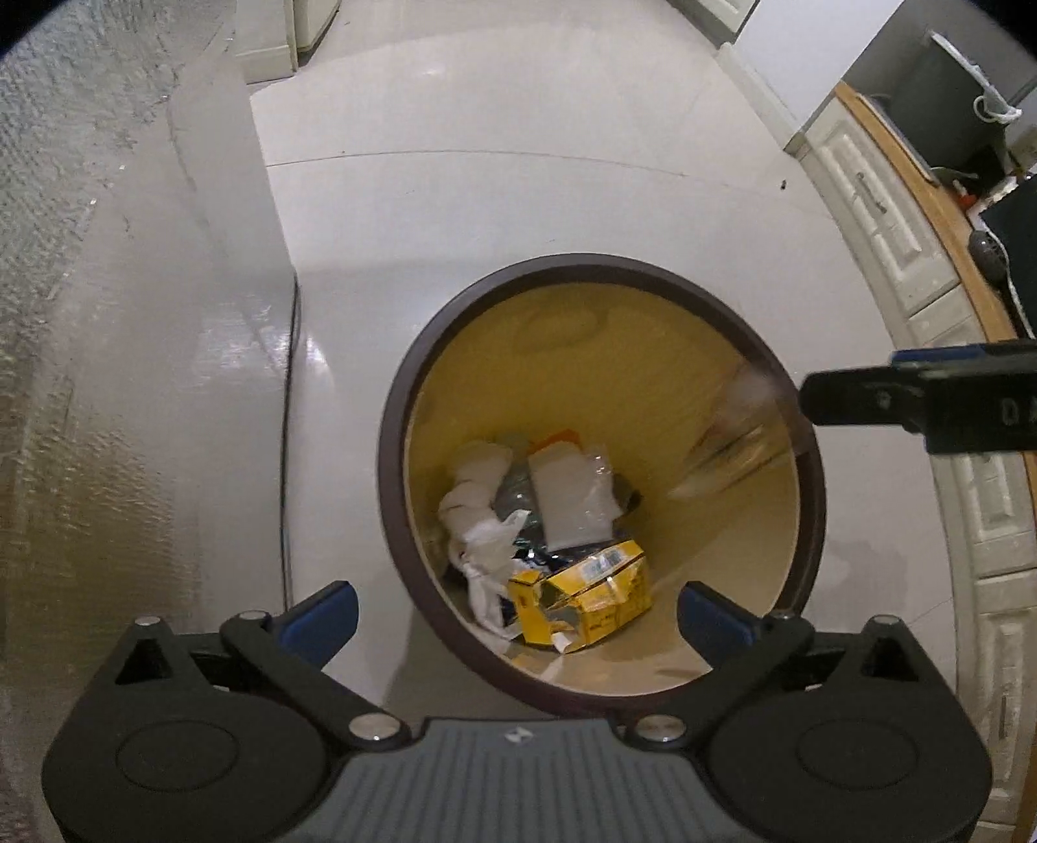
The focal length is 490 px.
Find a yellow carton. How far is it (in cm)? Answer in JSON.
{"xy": [570, 610], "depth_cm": 33.2}
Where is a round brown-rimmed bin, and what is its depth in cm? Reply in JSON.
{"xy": [621, 352], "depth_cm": 33.1}
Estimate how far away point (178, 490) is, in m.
0.192
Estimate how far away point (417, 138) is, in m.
0.589
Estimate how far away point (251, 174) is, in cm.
27.3
